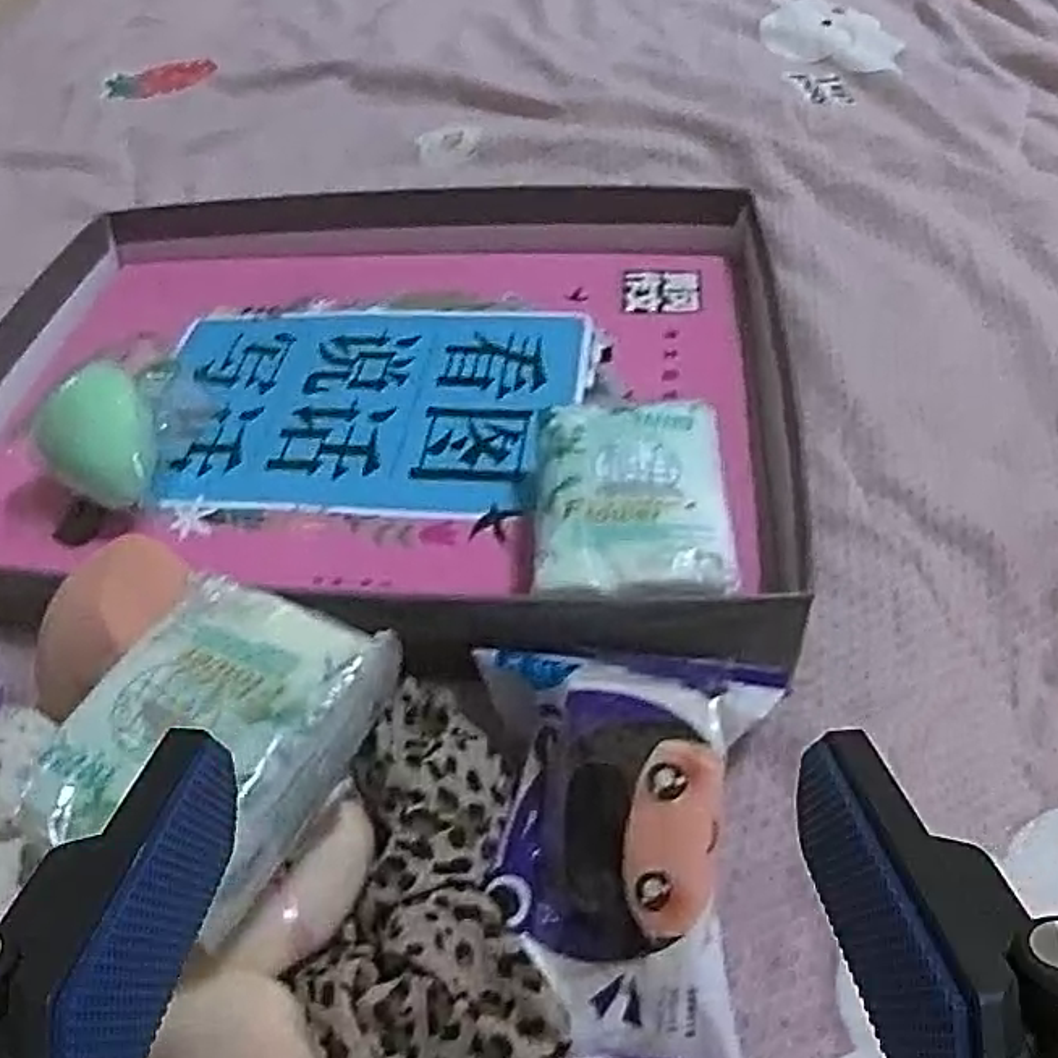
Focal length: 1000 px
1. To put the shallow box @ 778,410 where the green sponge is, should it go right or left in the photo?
Left.
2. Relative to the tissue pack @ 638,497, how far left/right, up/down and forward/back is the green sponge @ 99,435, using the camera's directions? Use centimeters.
16.7 centimetres left / 1.9 centimetres up / 3.6 centimetres forward.
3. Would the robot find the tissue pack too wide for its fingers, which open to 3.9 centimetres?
Yep.
